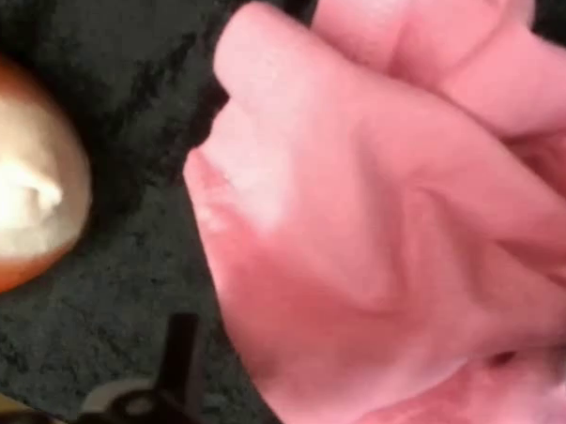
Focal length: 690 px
Q1. The point at (245, 143) nearer to the lens than the point at (88, 61)? True or false?
A1. True

Q2. Estimate the camera's range to the pink cloth at pixel (455, 184). (Unit: inches)
A2. 6.0 inches

Q3. I'd like to know which is nearer the camera: the point at (407, 15) or the point at (514, 289).
A3. The point at (514, 289)

Q4. what depth is the point at (451, 142) at
(Unit: inches)
A4. 5.9 inches

Q5. Between the point at (88, 61) and the pink cloth at pixel (455, 184), how far is it in inches?
A5. 5.0 inches

Q6. For this image, determine the depth of the point at (374, 93). (Unit: inches)
A6. 6.0 inches

